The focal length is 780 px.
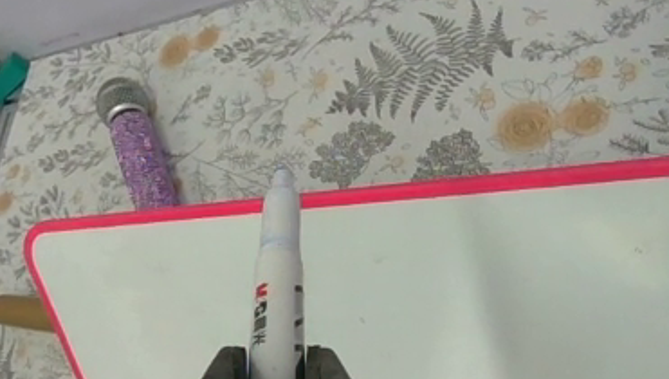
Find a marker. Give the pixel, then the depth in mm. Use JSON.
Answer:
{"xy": [280, 235], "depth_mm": 148}

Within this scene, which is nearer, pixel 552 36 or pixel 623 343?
pixel 623 343

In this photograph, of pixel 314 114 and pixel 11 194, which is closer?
pixel 314 114

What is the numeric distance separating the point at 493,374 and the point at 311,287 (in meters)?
0.085

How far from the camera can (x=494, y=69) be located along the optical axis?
0.603 m

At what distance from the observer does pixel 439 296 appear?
31.2 cm

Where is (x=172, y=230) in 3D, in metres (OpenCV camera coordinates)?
(-0.077, 0.019, 0.364)

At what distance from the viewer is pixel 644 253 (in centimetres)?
26.9

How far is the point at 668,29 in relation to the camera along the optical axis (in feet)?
1.805

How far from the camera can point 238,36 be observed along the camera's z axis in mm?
761

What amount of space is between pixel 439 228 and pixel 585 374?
7.8 cm

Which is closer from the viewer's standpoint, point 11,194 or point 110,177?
point 110,177

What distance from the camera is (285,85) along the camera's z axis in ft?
2.305

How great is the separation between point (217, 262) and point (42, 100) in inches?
24.06

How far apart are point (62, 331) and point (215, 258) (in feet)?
0.454

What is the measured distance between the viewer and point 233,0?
78.9cm

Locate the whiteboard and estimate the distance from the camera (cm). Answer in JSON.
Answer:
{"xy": [592, 316], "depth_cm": 28.6}

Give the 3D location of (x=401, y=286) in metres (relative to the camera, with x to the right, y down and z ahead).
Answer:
(0.027, 0.040, 0.318)

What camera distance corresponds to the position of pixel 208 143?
0.719 metres
